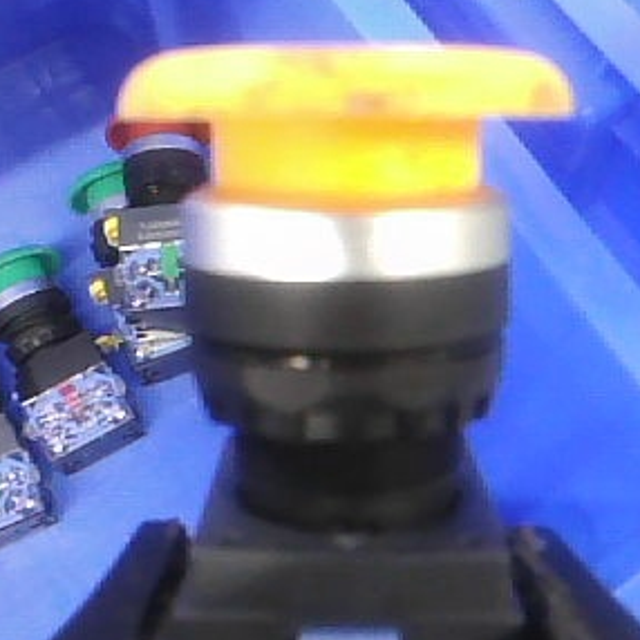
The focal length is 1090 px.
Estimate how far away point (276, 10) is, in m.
0.318
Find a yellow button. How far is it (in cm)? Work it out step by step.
Location: (321, 126)
Edge pixels: (345, 45), (345, 206)
Span in pixels = 206 − 45 = 161 px
Actual span ≈ 1.2 cm
Depth = focal length × actual span / span in pixels = 1090 × 1.2 / 161 = 8.1 cm
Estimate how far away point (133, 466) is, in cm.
40.2
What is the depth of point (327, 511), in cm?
8.7
